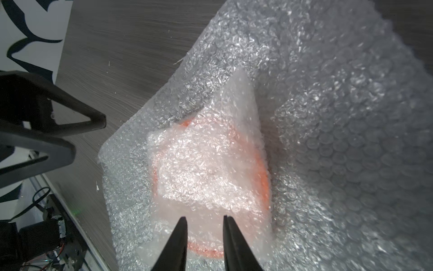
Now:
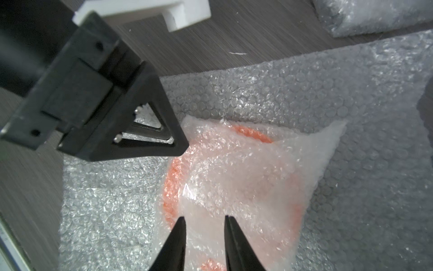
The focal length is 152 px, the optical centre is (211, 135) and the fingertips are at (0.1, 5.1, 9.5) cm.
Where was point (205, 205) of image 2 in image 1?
[178, 198]
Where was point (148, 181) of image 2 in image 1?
[150, 193]
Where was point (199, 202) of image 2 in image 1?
[174, 197]
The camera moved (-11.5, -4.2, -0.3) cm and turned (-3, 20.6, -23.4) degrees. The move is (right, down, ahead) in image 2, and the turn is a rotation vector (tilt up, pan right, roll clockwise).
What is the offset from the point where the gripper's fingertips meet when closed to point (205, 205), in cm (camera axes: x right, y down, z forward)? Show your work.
Match in image 1: (178, 198)
Lens distortion: small
Without the rotation = (178, 198) rotated by (3, -20.6, 23.4) degrees = (89, 167)
Shift in x = 89 - 205 = -116 px
Pixels from centre = 89 - 211 = -122 px
Depth = (focal length * move right - pixels from centre * move ahead) / shift = (152 * (-11.5) - (-122) * (-0.3)) / (-116) = (-1748 - 36.6) / (-116) = -1784.6 / (-116) = 15.4 cm
Right of the camera: about -0.6 cm
Down from the camera: about 6.6 cm
Offset = (right, down, depth) - fingertips = (-0.6, 6.6, 15.4) - (0.1, 5.1, 9.5) = (-0.7, 1.5, 5.9) cm
If I closed now, would that point be between the fingertips? no
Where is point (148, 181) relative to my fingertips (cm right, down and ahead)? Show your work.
Match in image 1: (150, 193)
Lens distortion: small
Without the rotation = (150, 193) rotated by (3, -20.6, 23.4) degrees = (51, 150)
Shift in x = 51 - 148 = -97 px
Pixels from centre = 51 - 211 = -160 px
Depth = (focal length * move right - pixels from centre * move ahead) / shift = (152 * (-11.5) - (-160) * (-0.3)) / (-97) = (-1748 - 48) / (-97) = -1796 / (-97) = 18.5 cm
Right of the camera: about -7.7 cm
Down from the camera: about 5.2 cm
Offset = (right, down, depth) - fingertips = (-7.7, 5.2, 18.5) - (0.1, 5.1, 9.5) = (-7.8, 0.1, 9.0) cm
If I closed now, would that point be between the fingertips? no
